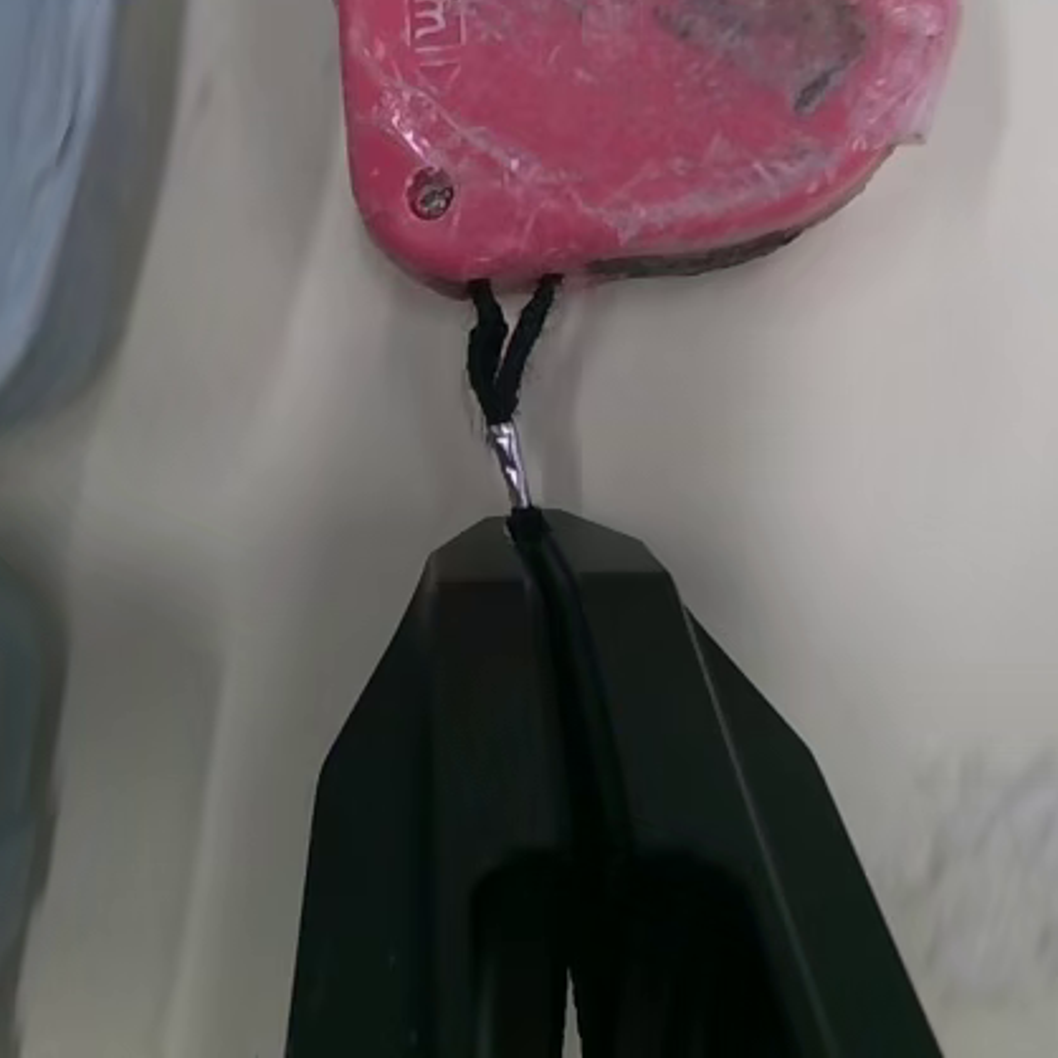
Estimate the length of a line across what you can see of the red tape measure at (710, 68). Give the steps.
Real span: about 5.4 cm
Opposite edges: (342, 68), (945, 68)
Span in the image = 945 - 342 = 603 px
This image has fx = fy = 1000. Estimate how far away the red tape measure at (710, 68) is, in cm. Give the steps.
Distance from the camera = focal length * real span / span in the image = 1000 * 5.4 / 603 = 9.0 cm
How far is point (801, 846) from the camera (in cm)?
6.0
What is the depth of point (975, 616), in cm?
9.4
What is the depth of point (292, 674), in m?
0.102
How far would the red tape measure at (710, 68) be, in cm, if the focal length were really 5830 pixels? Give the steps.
Distance from the camera = focal length * real span / span in the image = 5830 * 5.4 / 603 = 52.2 cm
